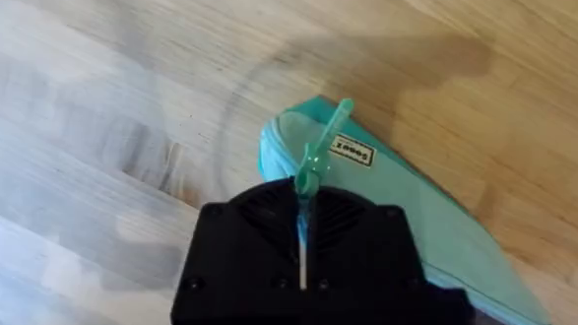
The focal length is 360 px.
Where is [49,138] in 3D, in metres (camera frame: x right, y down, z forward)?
(-0.205, -0.021, 0.314)

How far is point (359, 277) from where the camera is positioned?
0.361ft

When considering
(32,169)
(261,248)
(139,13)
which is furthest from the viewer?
(32,169)

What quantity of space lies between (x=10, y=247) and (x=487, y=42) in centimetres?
44.6

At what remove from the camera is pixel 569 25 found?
0.871ft

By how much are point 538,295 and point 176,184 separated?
32.7 cm

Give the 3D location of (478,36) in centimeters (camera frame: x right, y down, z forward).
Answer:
(14.6, -9.7, 27.2)

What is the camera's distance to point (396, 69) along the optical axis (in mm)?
281

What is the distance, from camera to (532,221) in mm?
296

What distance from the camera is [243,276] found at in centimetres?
11.0

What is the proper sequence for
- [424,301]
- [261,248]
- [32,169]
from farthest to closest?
[32,169] → [261,248] → [424,301]

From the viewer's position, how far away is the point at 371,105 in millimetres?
288

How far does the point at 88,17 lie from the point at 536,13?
0.35 m

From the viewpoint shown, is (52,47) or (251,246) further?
(52,47)

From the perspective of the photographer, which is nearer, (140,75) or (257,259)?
(257,259)

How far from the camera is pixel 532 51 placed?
0.27m

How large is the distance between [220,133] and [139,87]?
76 millimetres

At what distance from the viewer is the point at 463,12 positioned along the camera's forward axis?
270 millimetres

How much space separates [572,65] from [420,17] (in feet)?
0.40

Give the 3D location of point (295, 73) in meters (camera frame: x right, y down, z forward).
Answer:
(0.006, -0.072, 0.288)

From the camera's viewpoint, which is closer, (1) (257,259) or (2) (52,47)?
(1) (257,259)

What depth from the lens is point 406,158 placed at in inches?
11.57

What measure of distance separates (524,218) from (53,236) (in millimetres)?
411
